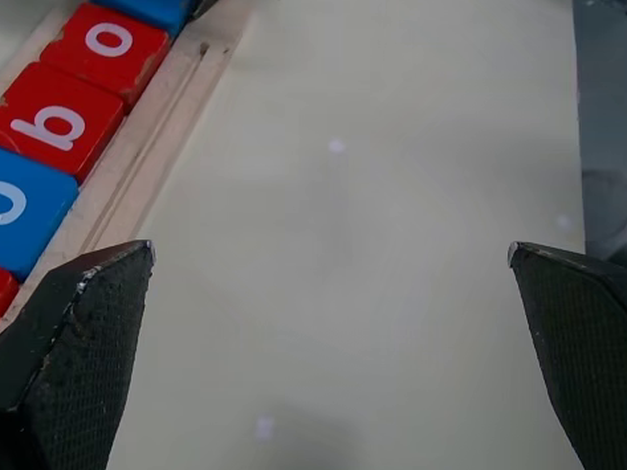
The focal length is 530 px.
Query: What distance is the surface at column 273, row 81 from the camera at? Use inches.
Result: The depth of the surface at column 273, row 81 is 7.2 in.
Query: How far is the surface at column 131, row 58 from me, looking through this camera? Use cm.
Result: Relative to the camera, the surface at column 131, row 58 sits at a depth of 16.3 cm.
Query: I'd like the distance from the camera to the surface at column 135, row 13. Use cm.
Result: The surface at column 135, row 13 appears at a camera distance of 16.9 cm.
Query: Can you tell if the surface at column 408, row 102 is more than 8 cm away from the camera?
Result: Yes
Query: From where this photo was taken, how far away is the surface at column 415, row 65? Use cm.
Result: From the viewpoint of this photo, the surface at column 415, row 65 is 20.6 cm away.
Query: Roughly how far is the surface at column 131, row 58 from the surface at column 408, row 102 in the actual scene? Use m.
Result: The segment joining the surface at column 131, row 58 and the surface at column 408, row 102 has a length of 0.099 m.
